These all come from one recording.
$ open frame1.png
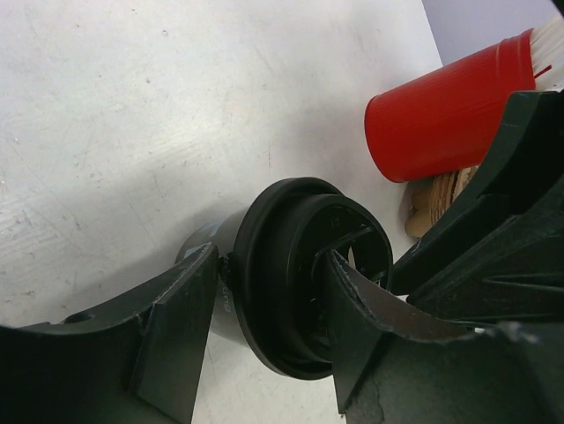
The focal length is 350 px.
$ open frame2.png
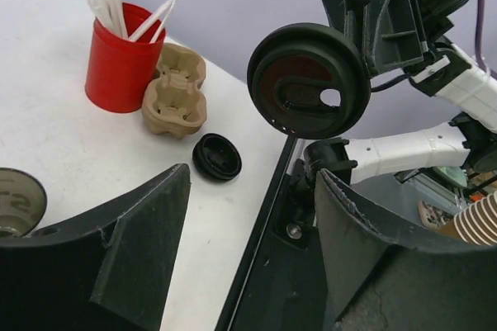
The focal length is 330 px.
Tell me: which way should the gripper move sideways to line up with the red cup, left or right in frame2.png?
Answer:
Left.
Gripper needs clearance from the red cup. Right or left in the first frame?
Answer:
Left.
